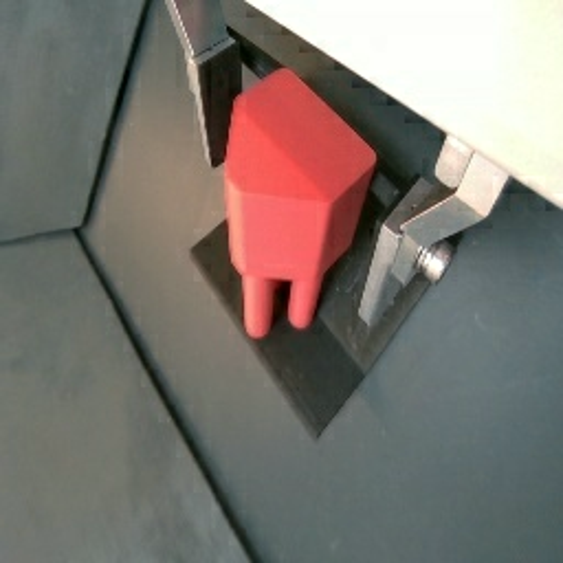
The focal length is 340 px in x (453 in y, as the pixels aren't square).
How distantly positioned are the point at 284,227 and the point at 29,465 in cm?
29.1

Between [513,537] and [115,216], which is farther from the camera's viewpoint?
[115,216]

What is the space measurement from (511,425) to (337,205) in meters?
0.128

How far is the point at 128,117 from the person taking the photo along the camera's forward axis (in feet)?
1.009

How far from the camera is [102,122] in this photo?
0.313 meters

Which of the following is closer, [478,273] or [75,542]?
[478,273]

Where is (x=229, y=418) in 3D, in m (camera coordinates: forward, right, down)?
(0.270, -0.036, 0.081)

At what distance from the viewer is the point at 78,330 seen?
1.066ft

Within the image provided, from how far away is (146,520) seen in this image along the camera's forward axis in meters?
0.268

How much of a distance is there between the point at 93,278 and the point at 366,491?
0.293m

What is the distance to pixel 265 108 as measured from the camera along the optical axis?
0.133 m

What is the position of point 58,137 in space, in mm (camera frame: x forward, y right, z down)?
(317, -202, -101)

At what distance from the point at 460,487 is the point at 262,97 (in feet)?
0.586

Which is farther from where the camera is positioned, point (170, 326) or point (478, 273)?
point (170, 326)

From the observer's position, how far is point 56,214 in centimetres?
35.0

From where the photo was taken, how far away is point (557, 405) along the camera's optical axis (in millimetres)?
157

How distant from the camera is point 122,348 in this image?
12.53 inches

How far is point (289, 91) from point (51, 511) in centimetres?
29.9

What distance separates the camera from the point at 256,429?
0.256 m

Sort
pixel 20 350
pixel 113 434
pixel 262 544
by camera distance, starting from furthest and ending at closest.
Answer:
pixel 20 350 > pixel 113 434 > pixel 262 544

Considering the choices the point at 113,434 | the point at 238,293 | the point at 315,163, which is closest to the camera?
the point at 315,163

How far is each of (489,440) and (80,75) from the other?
0.362 metres

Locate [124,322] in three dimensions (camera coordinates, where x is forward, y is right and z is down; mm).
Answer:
(336, -148, 30)
